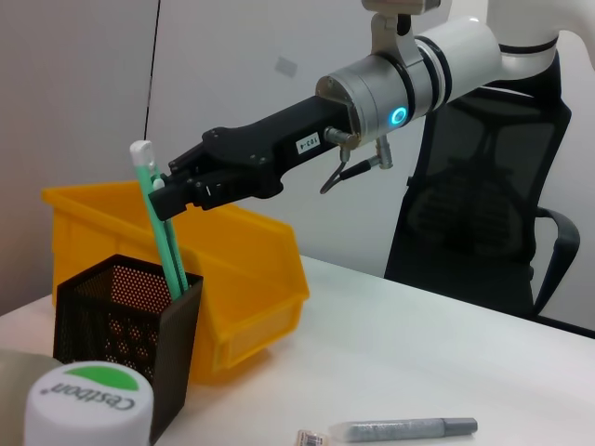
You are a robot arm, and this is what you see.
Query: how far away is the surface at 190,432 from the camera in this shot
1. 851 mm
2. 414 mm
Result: 2.
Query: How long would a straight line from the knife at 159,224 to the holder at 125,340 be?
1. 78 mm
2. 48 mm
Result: 1.
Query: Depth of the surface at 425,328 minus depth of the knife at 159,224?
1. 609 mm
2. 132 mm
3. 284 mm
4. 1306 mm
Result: 3.
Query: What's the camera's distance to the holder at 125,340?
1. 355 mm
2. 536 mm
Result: 1.
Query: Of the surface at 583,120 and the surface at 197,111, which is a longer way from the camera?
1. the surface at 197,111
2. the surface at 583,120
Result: 2.
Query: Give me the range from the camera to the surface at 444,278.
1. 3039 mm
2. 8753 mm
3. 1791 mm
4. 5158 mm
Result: 3.
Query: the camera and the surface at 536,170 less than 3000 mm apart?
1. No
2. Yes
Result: 2.
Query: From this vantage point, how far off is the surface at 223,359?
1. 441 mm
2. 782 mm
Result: 1.
